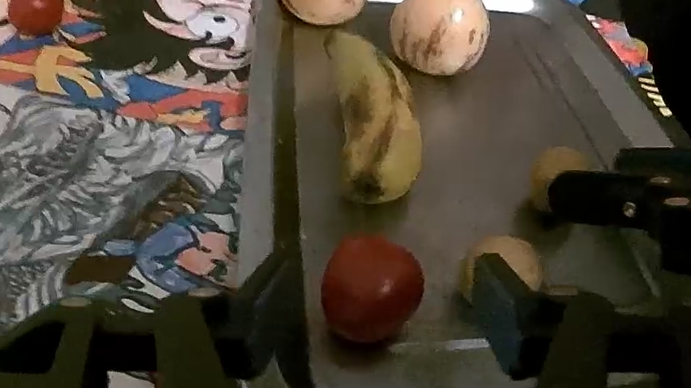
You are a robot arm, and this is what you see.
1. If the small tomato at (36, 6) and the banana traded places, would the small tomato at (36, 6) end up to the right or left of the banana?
Right.
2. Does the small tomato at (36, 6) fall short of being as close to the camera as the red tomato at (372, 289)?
Yes.
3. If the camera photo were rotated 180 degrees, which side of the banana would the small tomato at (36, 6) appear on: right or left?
Right.
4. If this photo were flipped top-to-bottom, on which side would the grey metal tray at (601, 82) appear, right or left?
Right.
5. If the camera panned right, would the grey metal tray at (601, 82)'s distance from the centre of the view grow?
No.
